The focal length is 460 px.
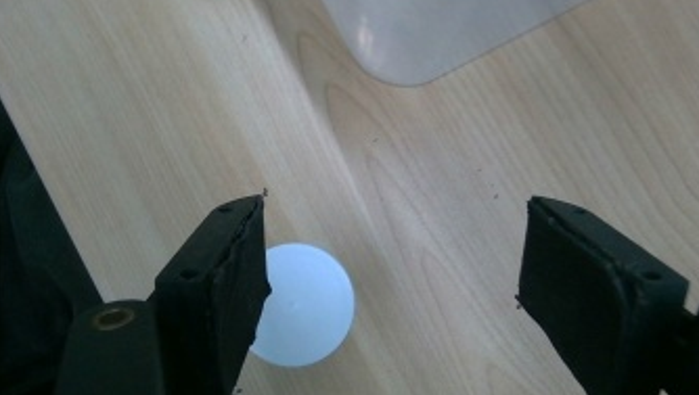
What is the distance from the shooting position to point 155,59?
8.36 inches

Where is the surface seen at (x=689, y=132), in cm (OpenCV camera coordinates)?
(16.6, -3.2, 21.9)

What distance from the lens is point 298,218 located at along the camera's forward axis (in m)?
0.207

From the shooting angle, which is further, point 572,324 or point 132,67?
point 132,67

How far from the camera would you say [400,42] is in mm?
214

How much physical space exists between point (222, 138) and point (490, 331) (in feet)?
0.492

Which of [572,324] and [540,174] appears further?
[540,174]

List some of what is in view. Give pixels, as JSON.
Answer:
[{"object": "white ball", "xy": [304, 304]}]

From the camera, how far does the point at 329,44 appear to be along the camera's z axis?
0.216m

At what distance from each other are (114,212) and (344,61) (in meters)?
0.125

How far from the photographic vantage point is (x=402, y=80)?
21.4 centimetres

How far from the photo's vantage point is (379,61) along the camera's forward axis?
214 millimetres

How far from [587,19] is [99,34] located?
0.772 feet

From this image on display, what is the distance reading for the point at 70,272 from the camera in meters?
0.270

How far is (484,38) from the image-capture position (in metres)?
0.218

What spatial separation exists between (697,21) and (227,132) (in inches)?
9.44

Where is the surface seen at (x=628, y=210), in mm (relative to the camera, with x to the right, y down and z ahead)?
(133, 6, 213)

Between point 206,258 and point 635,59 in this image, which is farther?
point 635,59
